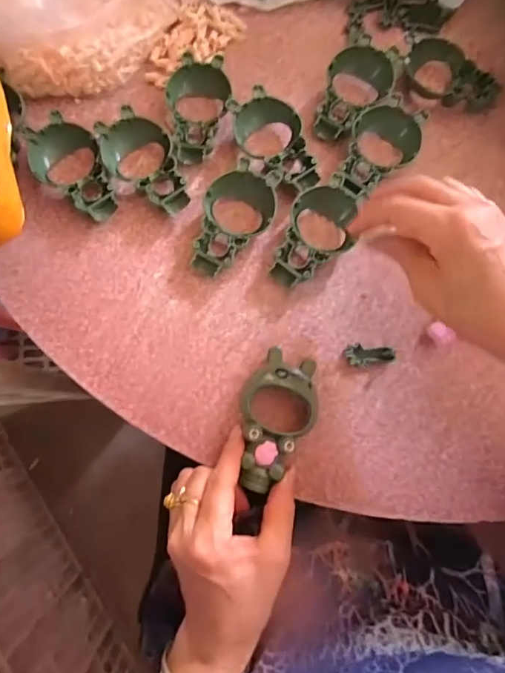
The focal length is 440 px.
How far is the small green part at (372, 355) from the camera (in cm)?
35.4
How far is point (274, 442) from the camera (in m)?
0.321
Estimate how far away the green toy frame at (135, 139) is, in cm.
38.5
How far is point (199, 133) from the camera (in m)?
0.389
